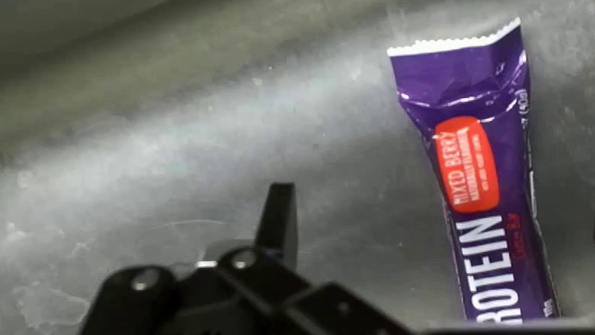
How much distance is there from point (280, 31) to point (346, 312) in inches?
5.96

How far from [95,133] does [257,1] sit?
0.092m

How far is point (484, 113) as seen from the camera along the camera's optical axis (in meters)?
0.197

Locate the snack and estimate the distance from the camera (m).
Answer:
(481, 174), 0.201 m

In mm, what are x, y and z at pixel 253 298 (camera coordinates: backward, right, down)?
(-104, -8, 24)

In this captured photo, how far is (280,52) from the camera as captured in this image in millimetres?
223

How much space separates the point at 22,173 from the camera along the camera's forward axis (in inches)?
10.24

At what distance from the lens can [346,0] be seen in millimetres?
211

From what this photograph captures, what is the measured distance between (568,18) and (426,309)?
0.131 m

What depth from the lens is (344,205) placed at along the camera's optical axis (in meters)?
0.236

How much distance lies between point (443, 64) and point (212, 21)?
9.2cm

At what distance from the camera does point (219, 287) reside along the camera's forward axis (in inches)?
4.52

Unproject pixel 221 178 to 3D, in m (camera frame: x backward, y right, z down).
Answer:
(-0.243, -0.032, 0.004)

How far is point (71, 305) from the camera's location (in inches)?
10.79

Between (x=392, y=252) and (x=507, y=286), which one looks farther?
(x=392, y=252)

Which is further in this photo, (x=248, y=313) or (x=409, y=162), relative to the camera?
(x=409, y=162)

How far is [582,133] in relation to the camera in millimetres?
206

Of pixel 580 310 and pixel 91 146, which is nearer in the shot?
pixel 580 310
